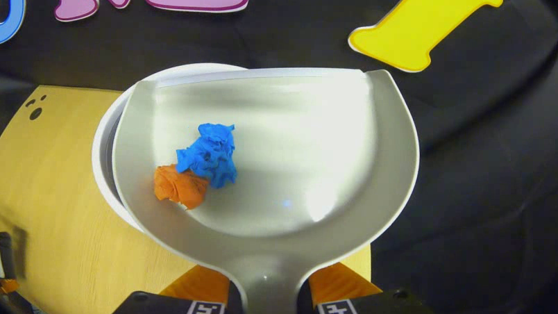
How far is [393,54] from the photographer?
24.0 cm

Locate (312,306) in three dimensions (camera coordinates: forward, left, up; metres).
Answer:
(0.073, -0.015, -0.072)

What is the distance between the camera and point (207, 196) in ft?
0.468

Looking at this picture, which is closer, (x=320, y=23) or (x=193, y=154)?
(x=193, y=154)

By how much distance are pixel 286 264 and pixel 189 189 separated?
80 mm

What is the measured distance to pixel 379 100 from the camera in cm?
15.0

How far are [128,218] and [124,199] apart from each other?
0.067 m

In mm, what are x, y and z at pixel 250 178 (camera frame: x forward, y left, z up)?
(147, 19, -17)

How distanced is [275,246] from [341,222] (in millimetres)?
44

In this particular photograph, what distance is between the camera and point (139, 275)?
11.23 inches

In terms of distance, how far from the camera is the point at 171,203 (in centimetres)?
13.6

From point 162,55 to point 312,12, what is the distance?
264mm

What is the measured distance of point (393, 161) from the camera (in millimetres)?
133

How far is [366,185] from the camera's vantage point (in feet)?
0.468

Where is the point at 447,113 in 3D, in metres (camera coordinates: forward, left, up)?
(0.322, -0.319, 0.088)

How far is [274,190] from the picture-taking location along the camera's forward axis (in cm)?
14.5

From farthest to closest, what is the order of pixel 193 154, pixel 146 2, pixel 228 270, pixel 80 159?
pixel 80 159 → pixel 146 2 → pixel 193 154 → pixel 228 270

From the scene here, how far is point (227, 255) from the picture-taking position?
11.3cm

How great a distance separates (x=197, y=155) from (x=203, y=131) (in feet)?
0.066

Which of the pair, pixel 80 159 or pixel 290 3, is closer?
pixel 290 3

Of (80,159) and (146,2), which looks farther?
(80,159)

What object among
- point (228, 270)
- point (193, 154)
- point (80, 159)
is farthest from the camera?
point (80, 159)

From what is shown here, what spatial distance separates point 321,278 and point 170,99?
168mm
